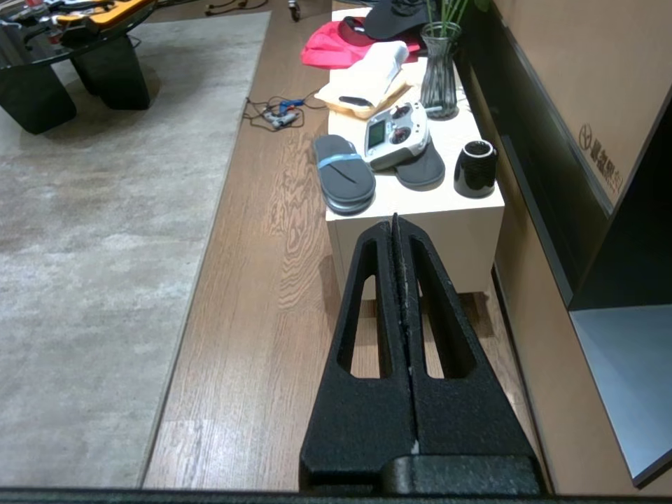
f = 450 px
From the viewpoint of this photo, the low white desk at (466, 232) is 98.7 centimeters away.
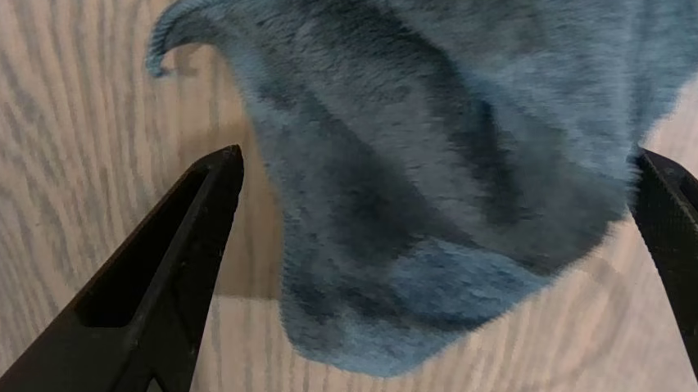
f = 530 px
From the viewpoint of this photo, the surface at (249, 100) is 16.5 centimeters away.
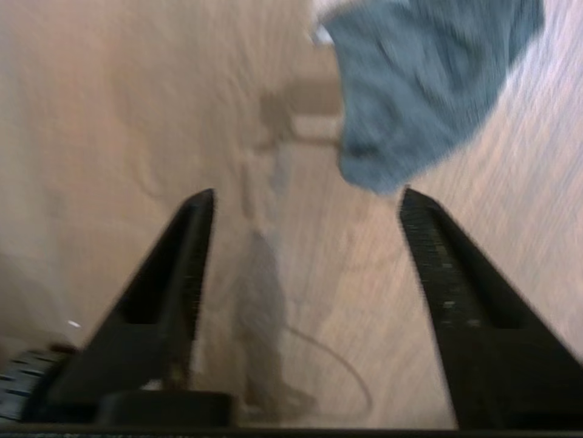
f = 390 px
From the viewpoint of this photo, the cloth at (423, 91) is 28.0 centimeters away.
